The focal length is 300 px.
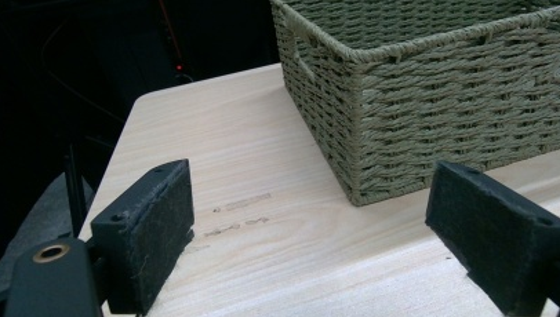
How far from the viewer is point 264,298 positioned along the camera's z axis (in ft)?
0.628

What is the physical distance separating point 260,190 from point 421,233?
13.5 centimetres

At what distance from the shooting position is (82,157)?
1.012 m

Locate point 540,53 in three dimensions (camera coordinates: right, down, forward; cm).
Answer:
(17.1, -6.9, 19.3)

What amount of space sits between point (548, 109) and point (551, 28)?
0.216 feet

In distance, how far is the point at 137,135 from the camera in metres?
0.390

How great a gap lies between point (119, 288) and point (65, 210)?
3.813 ft

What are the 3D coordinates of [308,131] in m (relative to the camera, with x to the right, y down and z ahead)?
(0.032, -0.030, 0.334)

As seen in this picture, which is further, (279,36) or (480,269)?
(279,36)

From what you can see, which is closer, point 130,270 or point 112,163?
point 130,270

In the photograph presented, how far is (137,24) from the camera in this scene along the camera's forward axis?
1009 mm

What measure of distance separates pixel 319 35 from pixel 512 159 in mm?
189

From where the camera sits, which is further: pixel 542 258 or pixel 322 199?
pixel 322 199

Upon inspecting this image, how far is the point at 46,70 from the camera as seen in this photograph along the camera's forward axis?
0.881m

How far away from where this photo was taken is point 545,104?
218 millimetres

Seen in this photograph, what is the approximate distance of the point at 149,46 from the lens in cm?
105.5

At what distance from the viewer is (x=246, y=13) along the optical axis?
1.152m

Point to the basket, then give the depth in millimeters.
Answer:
[433,95], 193 millimeters
